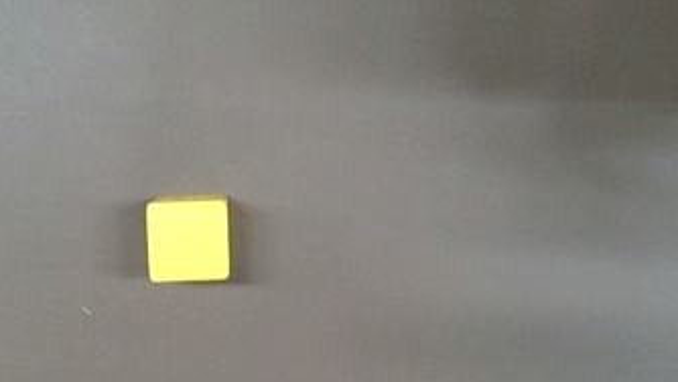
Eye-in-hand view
Q1. Edge to edge, how wide is the yellow block at [187, 226]? Tell me briefly.
A1. Somewhere near 1.9 inches.

Q2. Along the viewing direction, how far away is the yellow block at [187, 226]? Answer in a sentence.
A2. Its depth is about 19.1 inches.

